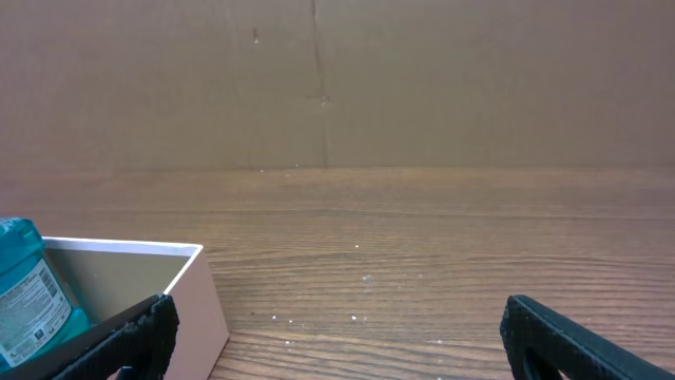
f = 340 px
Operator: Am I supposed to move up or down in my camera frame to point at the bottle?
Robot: down
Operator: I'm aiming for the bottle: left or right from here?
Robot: left
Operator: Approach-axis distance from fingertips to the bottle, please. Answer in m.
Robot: ~0.123 m
